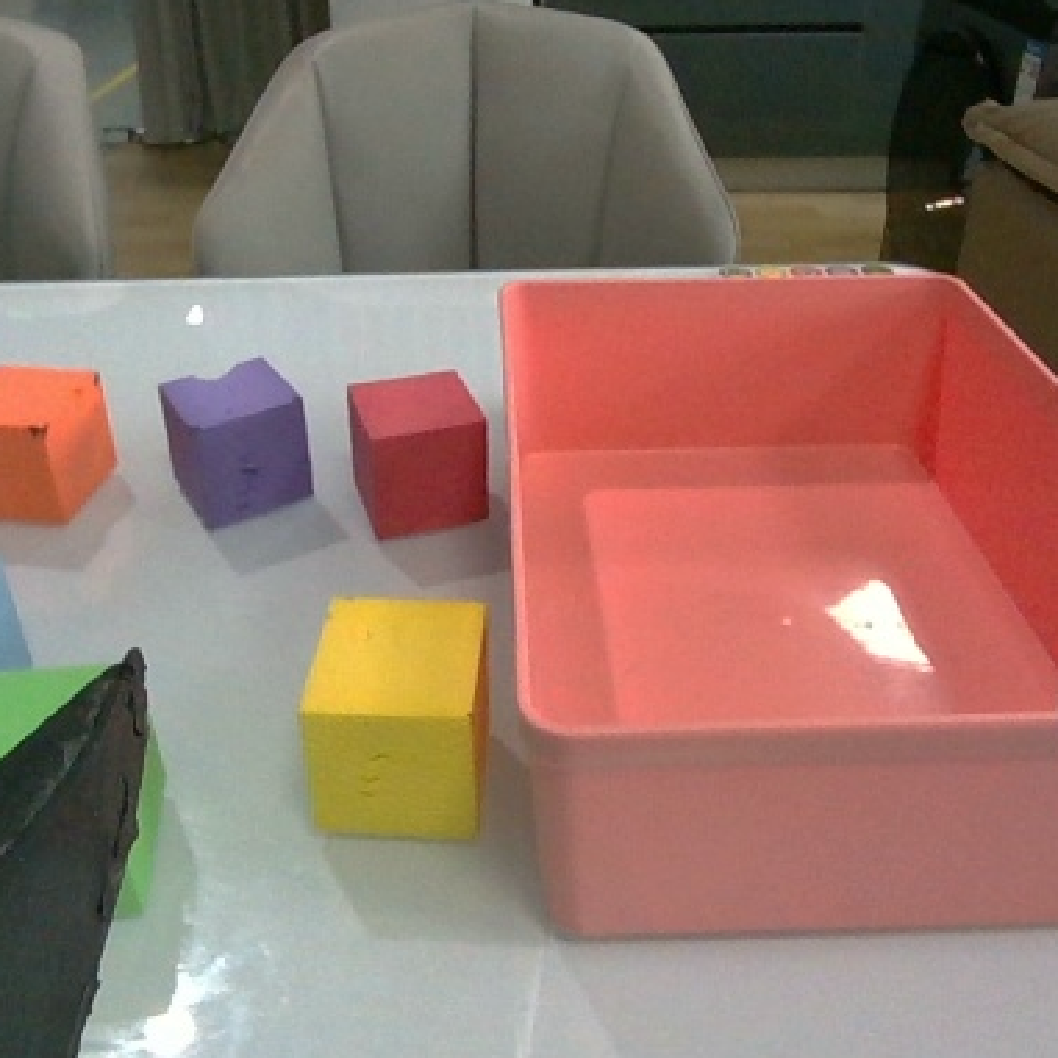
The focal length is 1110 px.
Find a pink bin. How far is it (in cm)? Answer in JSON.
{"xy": [823, 529], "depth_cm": 56.3}
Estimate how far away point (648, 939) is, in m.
0.369
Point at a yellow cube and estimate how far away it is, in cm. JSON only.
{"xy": [398, 673], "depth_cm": 38.9}
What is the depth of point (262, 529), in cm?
58.3
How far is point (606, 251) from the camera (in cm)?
102.3
